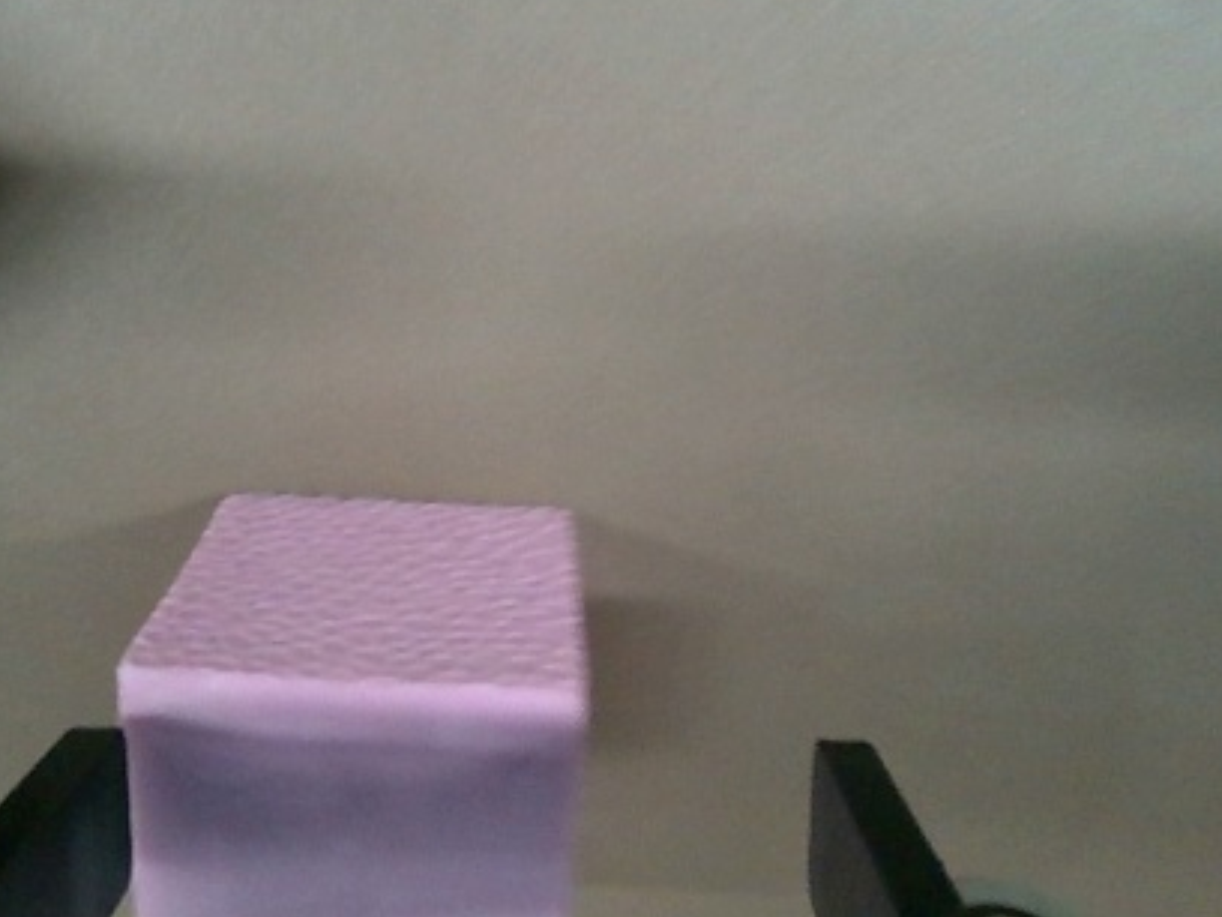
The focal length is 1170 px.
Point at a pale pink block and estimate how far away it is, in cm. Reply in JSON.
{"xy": [351, 690], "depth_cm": 13.9}
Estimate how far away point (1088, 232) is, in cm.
19.1
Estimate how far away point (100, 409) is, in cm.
19.7
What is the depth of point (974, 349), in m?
0.195
